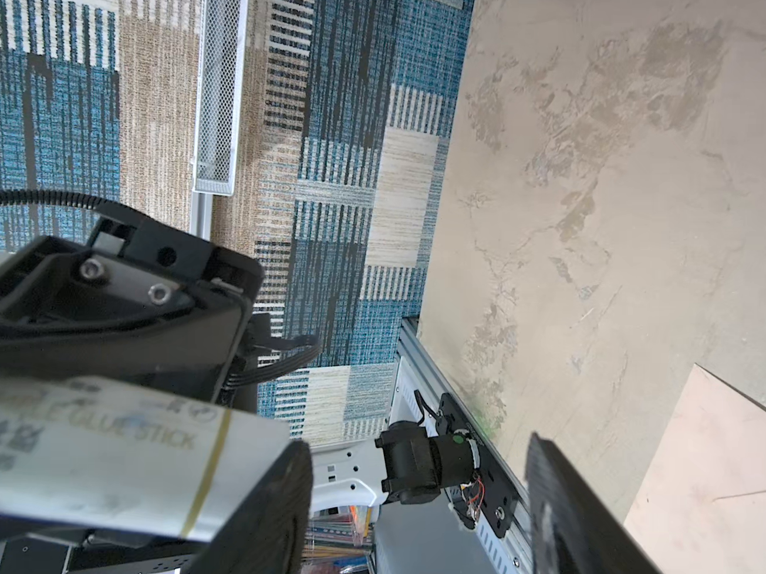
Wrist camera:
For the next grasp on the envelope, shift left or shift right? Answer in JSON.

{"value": "right"}

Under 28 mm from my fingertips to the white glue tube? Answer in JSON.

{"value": false}

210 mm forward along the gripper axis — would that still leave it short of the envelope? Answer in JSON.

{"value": false}

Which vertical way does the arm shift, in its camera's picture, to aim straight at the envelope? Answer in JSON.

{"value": "down"}

